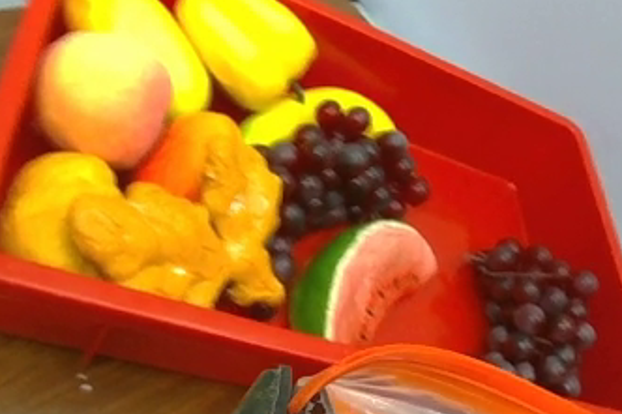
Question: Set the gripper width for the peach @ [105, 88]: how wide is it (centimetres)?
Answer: 6.7 cm.

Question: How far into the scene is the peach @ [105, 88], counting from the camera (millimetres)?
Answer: 377 mm.

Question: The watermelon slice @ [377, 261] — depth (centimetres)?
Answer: 46.9 cm.

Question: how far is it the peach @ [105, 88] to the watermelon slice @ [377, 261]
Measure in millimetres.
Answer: 194 mm.

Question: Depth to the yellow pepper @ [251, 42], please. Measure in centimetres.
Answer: 46.0 cm.

